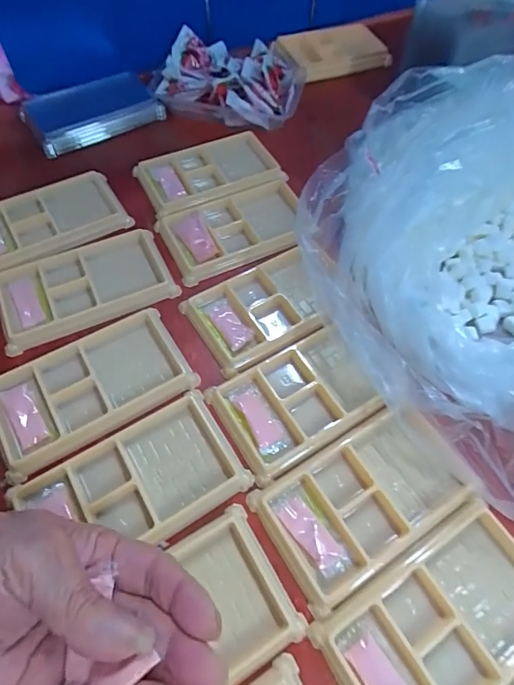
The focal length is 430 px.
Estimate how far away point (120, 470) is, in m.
0.271
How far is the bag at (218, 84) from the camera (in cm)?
48.5
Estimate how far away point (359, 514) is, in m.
0.271
